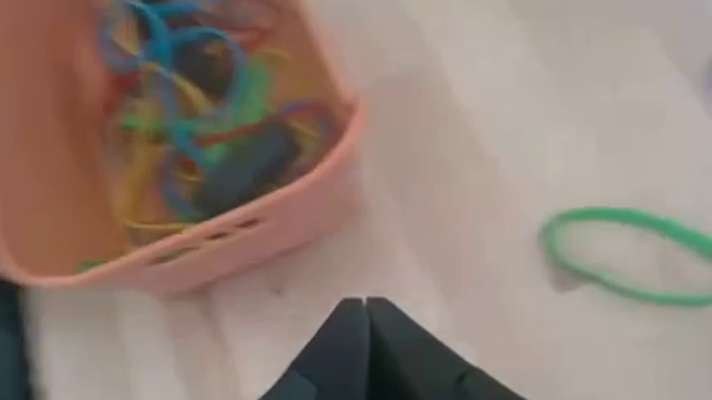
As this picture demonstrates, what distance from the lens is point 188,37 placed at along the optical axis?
242 mm

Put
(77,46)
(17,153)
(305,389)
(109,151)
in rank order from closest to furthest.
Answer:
1. (305,389)
2. (17,153)
3. (109,151)
4. (77,46)

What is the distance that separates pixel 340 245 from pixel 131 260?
0.332 feet

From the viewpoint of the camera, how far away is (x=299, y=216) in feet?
0.665

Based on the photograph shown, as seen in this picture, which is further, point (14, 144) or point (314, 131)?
point (314, 131)

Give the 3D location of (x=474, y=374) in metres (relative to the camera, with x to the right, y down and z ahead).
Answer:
(0.016, 0.024, 0.075)

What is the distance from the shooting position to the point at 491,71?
271mm

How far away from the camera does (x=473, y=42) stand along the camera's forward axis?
27.9 centimetres

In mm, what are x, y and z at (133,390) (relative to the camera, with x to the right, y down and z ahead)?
(-101, 86, 234)

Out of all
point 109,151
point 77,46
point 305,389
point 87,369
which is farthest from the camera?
point 77,46

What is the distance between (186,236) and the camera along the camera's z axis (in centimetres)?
17.2

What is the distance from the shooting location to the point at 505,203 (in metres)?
0.245

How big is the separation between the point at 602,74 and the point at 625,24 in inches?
1.18

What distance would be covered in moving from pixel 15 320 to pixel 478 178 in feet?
0.767

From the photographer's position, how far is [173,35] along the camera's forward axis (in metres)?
0.242

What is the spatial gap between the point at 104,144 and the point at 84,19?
0.240ft

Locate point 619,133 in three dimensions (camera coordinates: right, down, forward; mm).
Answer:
(115, -29, 251)

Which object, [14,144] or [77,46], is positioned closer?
[14,144]

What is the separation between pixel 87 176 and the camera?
0.256 metres

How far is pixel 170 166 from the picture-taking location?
0.255 metres

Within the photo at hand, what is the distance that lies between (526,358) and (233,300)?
0.128 metres

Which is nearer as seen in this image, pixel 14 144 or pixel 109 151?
pixel 14 144

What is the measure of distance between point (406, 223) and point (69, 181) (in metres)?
0.155
